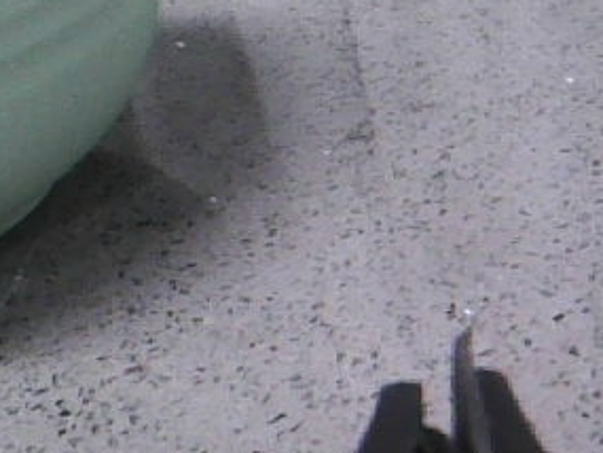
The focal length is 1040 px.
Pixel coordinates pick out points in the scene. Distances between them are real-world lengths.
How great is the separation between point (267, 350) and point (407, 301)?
0.033 m

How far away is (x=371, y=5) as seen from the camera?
1.265 ft

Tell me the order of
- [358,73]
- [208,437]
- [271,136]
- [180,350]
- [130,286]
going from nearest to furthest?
1. [208,437]
2. [180,350]
3. [130,286]
4. [271,136]
5. [358,73]

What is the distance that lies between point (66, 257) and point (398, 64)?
0.124m

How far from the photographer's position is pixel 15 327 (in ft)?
0.856

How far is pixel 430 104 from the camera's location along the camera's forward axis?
31.2 centimetres

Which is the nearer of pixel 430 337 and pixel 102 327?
pixel 430 337

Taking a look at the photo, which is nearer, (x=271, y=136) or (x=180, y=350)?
(x=180, y=350)

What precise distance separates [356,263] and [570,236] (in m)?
0.052

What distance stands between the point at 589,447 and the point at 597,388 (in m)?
0.015

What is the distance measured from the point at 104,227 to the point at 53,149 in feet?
0.121

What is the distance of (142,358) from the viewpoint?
241mm

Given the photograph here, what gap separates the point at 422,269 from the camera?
24.5 centimetres

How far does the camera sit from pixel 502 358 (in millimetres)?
214

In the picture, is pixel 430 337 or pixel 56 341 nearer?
pixel 430 337

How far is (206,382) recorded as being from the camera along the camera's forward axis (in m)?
0.229

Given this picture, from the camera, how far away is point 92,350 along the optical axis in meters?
0.247

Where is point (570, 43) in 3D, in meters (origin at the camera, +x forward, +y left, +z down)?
(0.327, -0.086, -0.059)

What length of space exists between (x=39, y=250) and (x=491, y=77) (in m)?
0.141

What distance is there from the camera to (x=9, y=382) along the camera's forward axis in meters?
0.244

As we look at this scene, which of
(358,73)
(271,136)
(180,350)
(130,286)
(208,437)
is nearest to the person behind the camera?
(208,437)

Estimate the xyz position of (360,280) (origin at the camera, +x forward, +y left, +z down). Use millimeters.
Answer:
(247, -14, 13)

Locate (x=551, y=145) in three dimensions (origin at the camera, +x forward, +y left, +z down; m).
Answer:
(0.279, -0.068, -0.022)
